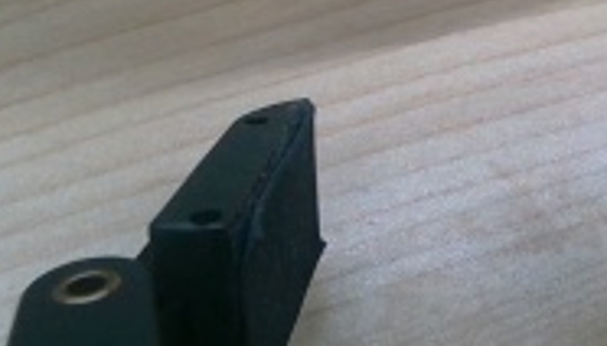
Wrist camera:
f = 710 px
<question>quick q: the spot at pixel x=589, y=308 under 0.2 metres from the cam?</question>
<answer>Yes</answer>
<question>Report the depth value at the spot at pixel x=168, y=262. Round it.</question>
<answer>It's 0.07 metres away.</answer>
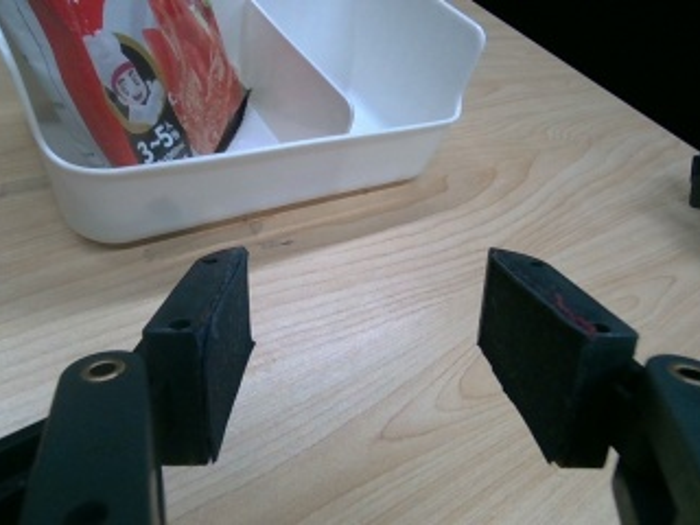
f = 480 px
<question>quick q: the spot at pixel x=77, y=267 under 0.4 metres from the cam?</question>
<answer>Yes</answer>
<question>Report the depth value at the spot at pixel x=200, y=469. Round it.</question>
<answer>It's 0.16 metres away.</answer>
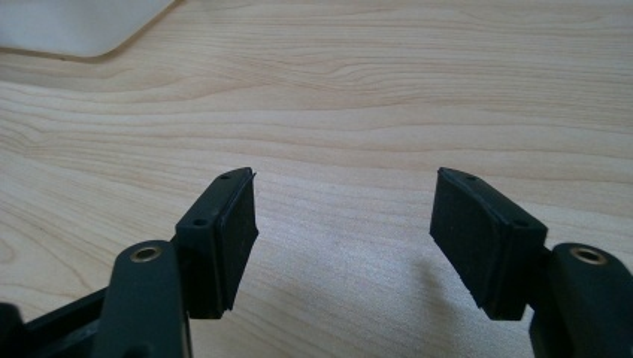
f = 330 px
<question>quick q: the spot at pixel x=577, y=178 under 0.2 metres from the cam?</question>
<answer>Yes</answer>
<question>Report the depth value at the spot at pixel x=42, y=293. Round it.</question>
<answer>It's 0.13 metres away.</answer>
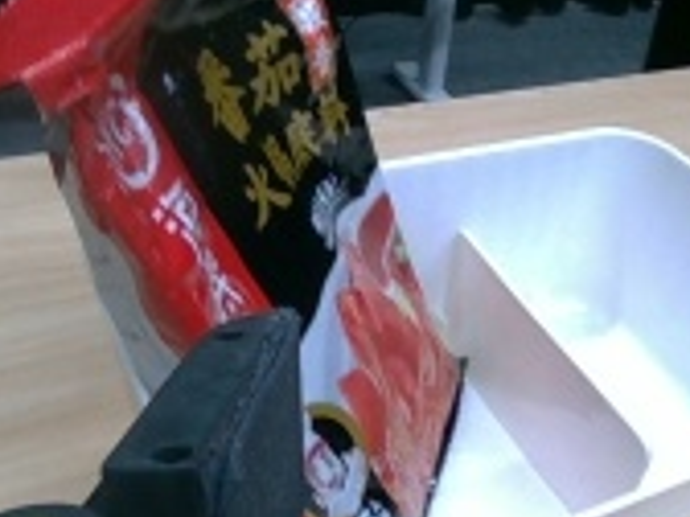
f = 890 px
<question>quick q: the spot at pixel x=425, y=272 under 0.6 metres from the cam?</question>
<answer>Yes</answer>
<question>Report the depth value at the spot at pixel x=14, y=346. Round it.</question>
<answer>It's 0.37 metres away.</answer>
